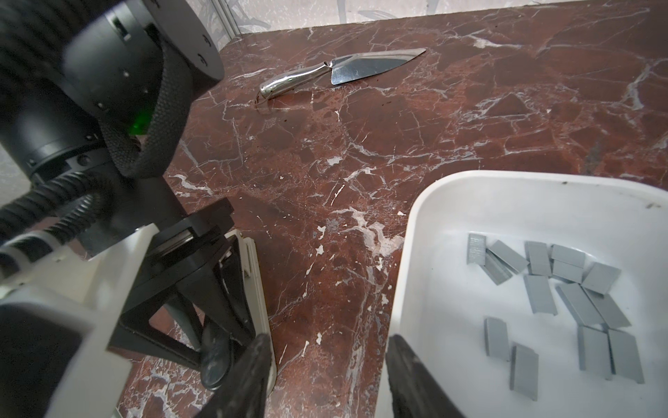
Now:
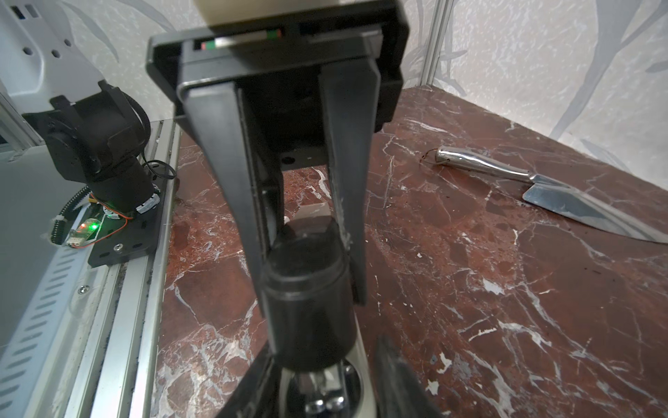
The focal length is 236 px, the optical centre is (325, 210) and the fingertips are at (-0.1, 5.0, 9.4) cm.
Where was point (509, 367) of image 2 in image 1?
[358, 200]
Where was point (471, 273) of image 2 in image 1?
[318, 162]
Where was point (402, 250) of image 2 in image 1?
[269, 183]
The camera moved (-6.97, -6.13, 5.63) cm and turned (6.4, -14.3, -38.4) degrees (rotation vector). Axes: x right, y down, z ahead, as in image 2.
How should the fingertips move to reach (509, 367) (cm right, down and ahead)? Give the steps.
Same point in image 1: (358, 200)
Lens distortion: small
With the camera's turn undone = (358, 200) rotated by (-6.4, 14.3, 38.4) degrees = (408, 269)
Parallax in x = 408 - 509 = -101 px
Pixels from centre = 408 - 325 = 83 px
Depth = (focal length * move right - pixels from centre * move ahead) / parallax = (236 * (-6.97) - 83 * 5.63) / (-101) = (-1644.92 - 467.29) / (-101) = -2112.21 / (-101) = 20.9 cm
Right of the camera ~ 16.4 cm
Down from the camera ~ 13.0 cm
From the fingertips = (right, down, depth) - fingertips = (16.4, 13.0, 20.9) - (-0.1, 5.0, 9.4) = (16.5, 8.0, 11.5) cm
Would closing now pinch that exact spot? no
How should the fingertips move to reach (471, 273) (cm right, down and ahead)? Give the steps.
Same point in image 1: (318, 162)
Lens distortion: small
With the camera's turn undone = (318, 162) rotated by (-6.4, 14.3, 38.4) degrees = (397, 211)
Parallax in x = 397 - 471 = -74 px
Pixels from centre = 397 - 325 = 72 px
Depth = (focal length * move right - pixels from centre * move ahead) / parallax = (236 * (-6.97) - 72 * 5.63) / (-74) = (-1644.92 - 405.36) / (-74) = -2050.28 / (-74) = 27.7 cm
Right of the camera ~ 17.3 cm
Down from the camera ~ 6.9 cm
From the fingertips = (right, down, depth) - fingertips = (17.3, 6.9, 27.7) - (-0.1, 5.0, 9.4) = (17.4, 1.9, 18.3) cm
Would closing now pinch that exact spot? no
